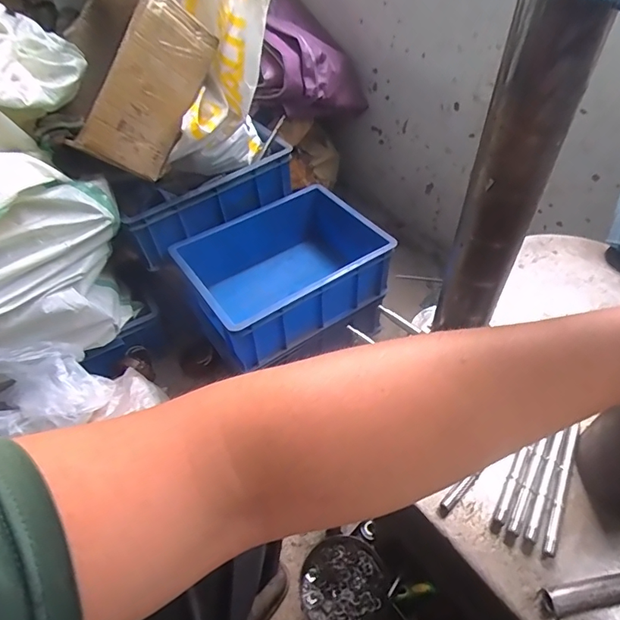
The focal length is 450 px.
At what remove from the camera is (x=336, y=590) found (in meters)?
0.662

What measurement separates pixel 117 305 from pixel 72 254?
0.196 meters

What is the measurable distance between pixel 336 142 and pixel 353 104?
0.414 feet

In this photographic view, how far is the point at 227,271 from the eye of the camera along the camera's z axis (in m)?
1.074

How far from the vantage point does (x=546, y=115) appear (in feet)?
1.090

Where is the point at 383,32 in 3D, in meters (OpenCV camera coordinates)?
(0.183, -0.686, 1.114)

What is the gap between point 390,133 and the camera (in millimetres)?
1259

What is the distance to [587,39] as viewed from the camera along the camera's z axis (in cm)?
29.6

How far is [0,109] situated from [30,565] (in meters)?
0.865

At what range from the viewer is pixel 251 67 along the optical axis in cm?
81.8

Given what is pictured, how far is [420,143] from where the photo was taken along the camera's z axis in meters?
1.195

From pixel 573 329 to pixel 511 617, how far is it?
68.3cm

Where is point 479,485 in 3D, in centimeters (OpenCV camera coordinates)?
(17.2, 17.8, 46.0)

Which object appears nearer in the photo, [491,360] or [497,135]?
[491,360]

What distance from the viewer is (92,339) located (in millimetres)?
953

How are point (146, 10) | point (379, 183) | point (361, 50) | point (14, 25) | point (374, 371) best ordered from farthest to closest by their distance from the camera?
point (379, 183) > point (361, 50) > point (14, 25) > point (146, 10) > point (374, 371)

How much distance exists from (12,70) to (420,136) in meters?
0.898

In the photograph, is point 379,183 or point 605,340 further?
point 379,183

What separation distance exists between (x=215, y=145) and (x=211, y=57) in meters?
0.161

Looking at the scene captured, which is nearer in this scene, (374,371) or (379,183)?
(374,371)

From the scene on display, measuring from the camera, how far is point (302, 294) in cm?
87.4

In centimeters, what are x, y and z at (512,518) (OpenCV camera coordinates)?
(19.3, 19.9, 43.1)

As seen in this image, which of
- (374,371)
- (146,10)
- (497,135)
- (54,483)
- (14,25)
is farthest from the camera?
(14,25)
